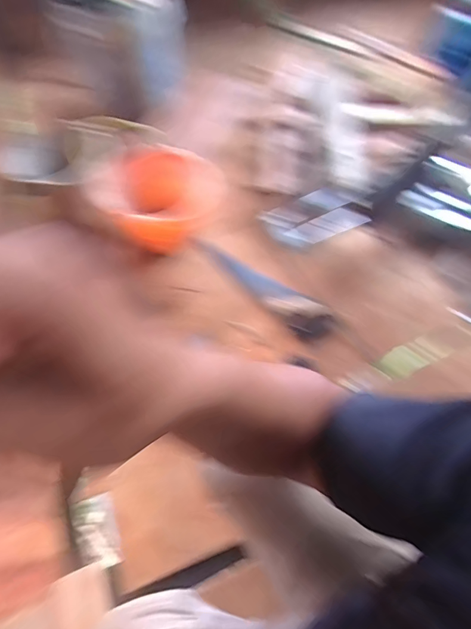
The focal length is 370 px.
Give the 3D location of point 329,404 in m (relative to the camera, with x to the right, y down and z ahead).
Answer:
(0.077, 0.073, 0.301)

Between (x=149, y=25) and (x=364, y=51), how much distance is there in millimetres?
1037

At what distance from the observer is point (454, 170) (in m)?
1.139

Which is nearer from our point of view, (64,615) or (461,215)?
(64,615)

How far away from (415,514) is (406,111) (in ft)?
5.162

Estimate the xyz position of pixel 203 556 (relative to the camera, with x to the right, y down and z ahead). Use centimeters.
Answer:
(-6.4, 47.7, 72.7)

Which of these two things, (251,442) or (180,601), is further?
(180,601)

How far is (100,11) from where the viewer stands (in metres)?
1.155

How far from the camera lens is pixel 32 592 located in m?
0.598

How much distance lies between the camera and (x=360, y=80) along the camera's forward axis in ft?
5.420

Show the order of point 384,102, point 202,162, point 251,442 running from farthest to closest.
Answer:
point 384,102 > point 202,162 > point 251,442

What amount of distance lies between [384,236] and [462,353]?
37.0 centimetres

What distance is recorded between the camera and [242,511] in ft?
1.336

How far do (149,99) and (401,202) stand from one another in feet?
2.917

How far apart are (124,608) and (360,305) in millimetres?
819

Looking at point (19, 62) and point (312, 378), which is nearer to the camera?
point (312, 378)

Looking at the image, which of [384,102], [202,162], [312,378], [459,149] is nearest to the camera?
[312,378]

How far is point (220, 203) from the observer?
107.3cm

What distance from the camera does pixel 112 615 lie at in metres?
0.497

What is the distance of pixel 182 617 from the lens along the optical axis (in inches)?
19.33

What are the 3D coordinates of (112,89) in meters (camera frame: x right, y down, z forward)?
(-0.423, -0.775, 1.273)

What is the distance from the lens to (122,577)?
69.9 centimetres

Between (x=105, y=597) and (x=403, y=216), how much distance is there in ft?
3.653
